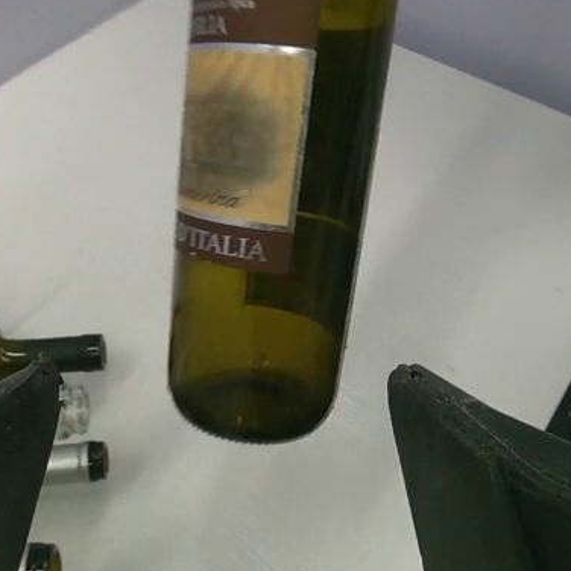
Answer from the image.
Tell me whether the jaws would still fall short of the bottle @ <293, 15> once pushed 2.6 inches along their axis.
Yes
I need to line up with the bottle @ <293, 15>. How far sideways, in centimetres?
For the bottle @ <293, 15>: 2.0 centimetres to the right.
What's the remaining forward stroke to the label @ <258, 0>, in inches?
4.5 inches in the pointing direction.
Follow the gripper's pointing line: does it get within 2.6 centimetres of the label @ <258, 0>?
No
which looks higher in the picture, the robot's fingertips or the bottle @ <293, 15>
The bottle @ <293, 15> is higher in the picture.
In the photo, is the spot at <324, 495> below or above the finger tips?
In the photo, the spot at <324, 495> is below the finger tips.
